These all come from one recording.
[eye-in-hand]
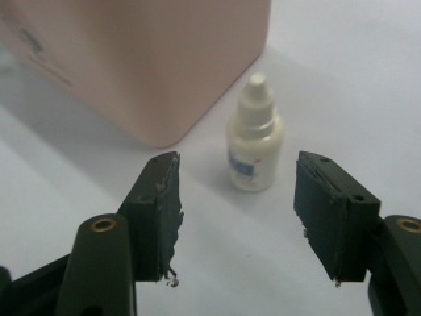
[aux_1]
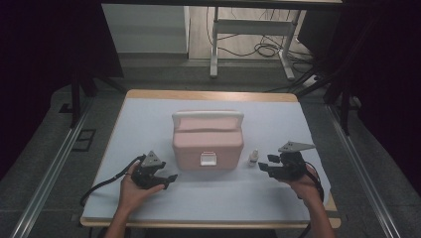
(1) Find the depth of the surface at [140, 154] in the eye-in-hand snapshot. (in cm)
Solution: 20.9 cm
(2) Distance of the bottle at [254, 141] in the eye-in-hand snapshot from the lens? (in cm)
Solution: 14.1 cm
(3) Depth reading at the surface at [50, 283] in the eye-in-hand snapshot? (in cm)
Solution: 6.2 cm
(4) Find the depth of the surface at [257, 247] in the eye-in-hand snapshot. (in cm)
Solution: 16.7 cm
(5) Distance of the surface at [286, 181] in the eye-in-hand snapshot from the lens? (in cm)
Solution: 18.6 cm
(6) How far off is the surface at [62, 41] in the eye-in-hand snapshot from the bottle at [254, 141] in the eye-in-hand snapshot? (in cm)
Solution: 11.5 cm
